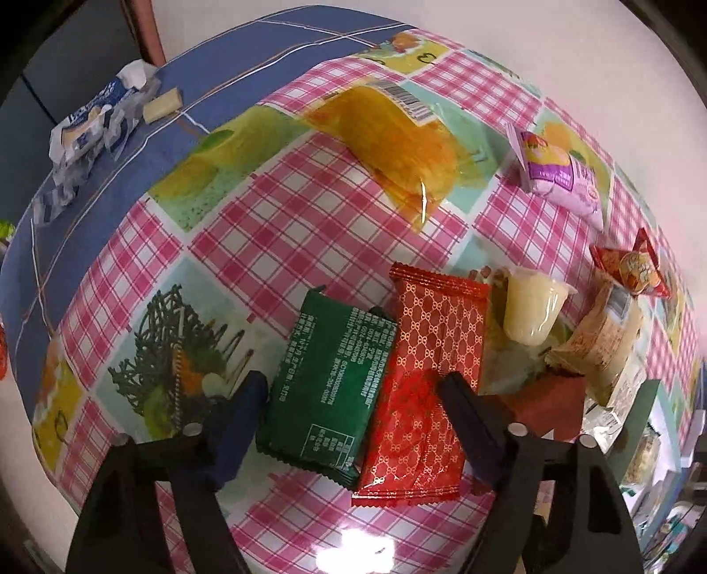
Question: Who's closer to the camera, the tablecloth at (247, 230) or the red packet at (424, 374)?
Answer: the red packet

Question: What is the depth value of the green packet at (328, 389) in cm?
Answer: 10.4 centimeters

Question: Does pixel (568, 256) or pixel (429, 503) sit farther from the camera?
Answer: pixel (568, 256)

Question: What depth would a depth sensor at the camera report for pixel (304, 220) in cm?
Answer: 14.7 centimeters

